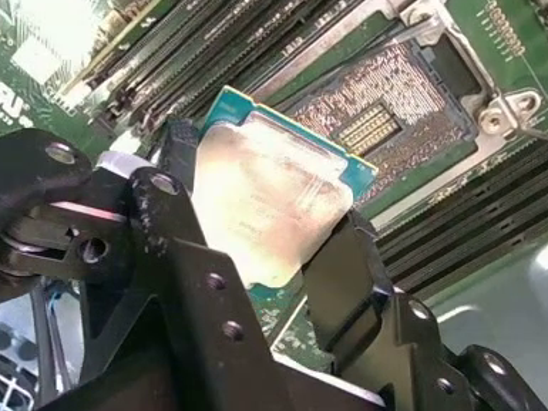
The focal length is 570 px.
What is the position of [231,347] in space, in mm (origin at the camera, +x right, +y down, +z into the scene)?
(-6, 19, 74)

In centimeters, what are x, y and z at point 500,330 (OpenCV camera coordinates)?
(8.9, 4.9, 22.8)

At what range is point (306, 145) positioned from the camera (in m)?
0.139

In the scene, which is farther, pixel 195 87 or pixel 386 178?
pixel 386 178

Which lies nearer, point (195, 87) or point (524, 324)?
point (195, 87)

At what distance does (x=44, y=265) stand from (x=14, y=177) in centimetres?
1.8

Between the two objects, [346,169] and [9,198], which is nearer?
[9,198]

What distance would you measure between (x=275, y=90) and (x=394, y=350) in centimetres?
11.2

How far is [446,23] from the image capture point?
18.3cm

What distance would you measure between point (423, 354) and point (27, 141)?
3.15 inches

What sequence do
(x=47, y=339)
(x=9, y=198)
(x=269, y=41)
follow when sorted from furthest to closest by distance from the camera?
(x=47, y=339) > (x=269, y=41) > (x=9, y=198)

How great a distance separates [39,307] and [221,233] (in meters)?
0.102

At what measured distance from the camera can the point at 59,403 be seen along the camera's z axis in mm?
63

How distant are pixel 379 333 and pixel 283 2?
0.109m

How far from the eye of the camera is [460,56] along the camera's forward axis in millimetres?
192

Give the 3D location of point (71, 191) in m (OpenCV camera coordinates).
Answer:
(-0.036, -0.003, 0.098)

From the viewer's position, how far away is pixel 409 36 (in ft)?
0.606

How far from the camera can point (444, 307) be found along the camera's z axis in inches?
9.87

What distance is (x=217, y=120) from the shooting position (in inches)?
5.28

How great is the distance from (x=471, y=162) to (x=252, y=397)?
169 millimetres

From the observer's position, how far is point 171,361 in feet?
0.245

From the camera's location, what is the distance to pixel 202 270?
0.086 metres

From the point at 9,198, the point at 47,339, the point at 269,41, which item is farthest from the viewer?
the point at 47,339
